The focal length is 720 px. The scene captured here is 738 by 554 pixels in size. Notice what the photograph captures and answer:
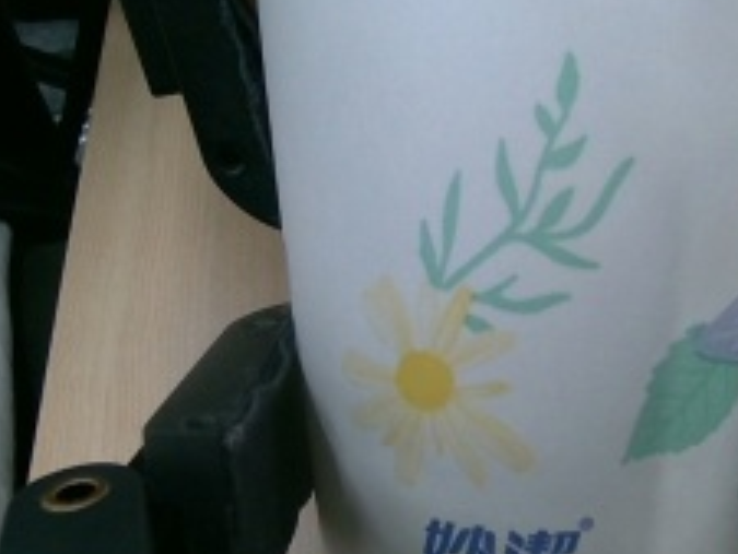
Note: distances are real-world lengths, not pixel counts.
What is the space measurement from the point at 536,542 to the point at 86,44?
1.122 feet

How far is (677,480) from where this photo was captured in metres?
0.061

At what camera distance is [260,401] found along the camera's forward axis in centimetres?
6.9

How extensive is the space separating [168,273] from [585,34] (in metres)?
0.204

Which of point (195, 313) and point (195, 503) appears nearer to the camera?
point (195, 503)

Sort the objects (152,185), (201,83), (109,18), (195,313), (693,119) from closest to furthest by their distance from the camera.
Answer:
(693,119) < (201,83) < (195,313) < (152,185) < (109,18)

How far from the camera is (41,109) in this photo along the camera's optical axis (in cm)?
34.5

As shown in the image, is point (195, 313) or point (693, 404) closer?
point (693, 404)

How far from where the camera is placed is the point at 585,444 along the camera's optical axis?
5.9 cm

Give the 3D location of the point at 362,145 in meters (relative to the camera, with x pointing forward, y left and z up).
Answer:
(0.059, 0.000, 0.011)

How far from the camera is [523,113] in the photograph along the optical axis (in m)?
0.052

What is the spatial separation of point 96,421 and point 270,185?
0.142m

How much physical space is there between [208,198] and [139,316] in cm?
4.7

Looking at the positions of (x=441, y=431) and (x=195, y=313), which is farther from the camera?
(x=195, y=313)

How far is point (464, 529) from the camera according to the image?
0.065m

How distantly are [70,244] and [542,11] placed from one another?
9.31 inches

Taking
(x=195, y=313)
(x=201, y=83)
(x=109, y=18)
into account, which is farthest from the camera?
(x=109, y=18)

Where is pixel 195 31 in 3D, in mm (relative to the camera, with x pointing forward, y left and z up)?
(88, 20, 29)

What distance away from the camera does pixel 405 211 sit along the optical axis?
0.058 m

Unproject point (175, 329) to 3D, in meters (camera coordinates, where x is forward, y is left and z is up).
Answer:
(0.225, 0.058, -0.016)

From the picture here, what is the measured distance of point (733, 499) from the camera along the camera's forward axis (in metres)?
0.065

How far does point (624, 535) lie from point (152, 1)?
0.079m

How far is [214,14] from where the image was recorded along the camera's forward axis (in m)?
0.087
